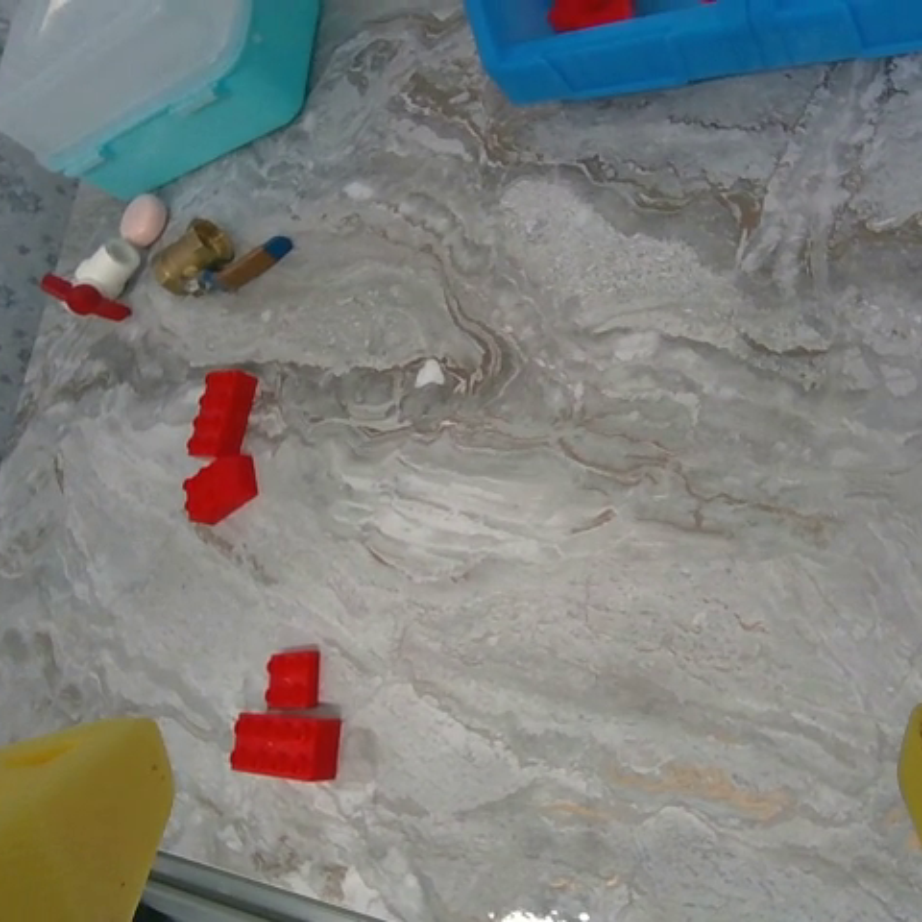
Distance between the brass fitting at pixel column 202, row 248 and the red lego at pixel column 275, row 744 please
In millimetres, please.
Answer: 380 millimetres
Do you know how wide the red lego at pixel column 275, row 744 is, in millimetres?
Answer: 32 millimetres
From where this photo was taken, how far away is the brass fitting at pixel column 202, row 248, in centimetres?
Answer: 57.8 centimetres
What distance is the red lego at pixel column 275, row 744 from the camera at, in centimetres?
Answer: 40.8 centimetres
